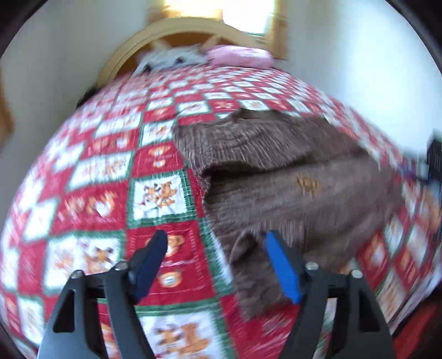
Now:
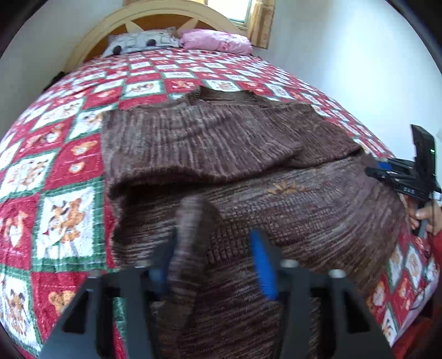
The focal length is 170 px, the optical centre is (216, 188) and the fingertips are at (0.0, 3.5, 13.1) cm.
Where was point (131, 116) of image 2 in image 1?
[196, 131]
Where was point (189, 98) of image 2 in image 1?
[233, 117]
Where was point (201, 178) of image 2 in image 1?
[251, 168]
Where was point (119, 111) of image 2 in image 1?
[184, 127]
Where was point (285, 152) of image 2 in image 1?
[301, 154]
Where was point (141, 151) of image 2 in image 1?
[211, 153]
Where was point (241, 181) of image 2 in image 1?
[274, 172]
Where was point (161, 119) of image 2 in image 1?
[218, 133]
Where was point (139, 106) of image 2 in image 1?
[198, 123]
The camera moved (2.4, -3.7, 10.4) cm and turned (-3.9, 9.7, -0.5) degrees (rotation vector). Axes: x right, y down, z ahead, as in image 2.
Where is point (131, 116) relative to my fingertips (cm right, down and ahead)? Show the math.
Match in image 1: (196, 131)
Lens distortion: too large to triangulate
Estimated depth ≈ 19.5 cm
Right of the camera ≈ -11.5 cm
Down from the camera ≈ -9.8 cm
From the fingertips = (right, down, depth) - fingertips = (-11.5, -9.8, 19.5) - (0.0, 3.5, 13.1) = (-11.5, -13.3, 6.4) cm
Between the fingers? no
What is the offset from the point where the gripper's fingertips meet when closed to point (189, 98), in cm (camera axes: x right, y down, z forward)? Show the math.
Match in image 1: (233, 117)
Lens distortion: too large to triangulate
Estimated depth ≈ 25.5 cm
Right of the camera ≈ -4.5 cm
Down from the camera ≈ -15.2 cm
From the fingertips = (right, down, depth) - fingertips = (-4.5, -15.2, 25.5) - (0.0, 3.5, 13.1) = (-4.5, -18.7, 12.4) cm
Between the fingers? no
